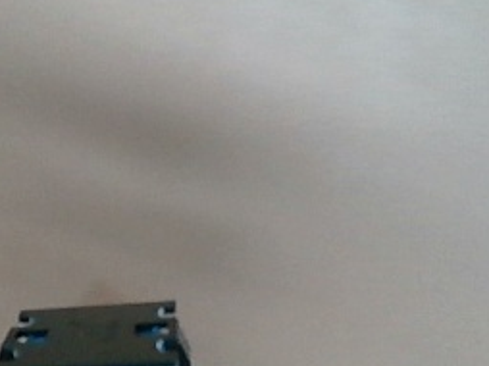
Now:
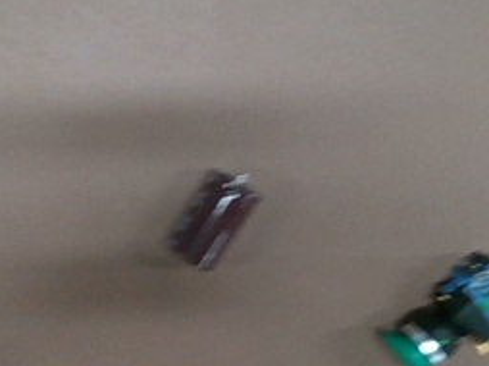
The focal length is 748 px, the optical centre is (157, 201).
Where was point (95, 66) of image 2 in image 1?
out of view
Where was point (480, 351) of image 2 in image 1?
out of view
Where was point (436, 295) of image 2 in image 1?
out of view
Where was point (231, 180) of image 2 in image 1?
out of view
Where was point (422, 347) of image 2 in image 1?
out of view
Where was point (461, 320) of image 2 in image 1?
out of view
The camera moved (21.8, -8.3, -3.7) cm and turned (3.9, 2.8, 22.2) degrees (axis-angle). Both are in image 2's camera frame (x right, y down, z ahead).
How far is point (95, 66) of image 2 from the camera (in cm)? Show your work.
Same point in image 1: out of view, so can't triangulate
Depth by eye ≈ 41.6 cm
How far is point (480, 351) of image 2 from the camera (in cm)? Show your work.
Same point in image 1: out of view, so can't triangulate
Depth by eye ≈ 45.0 cm
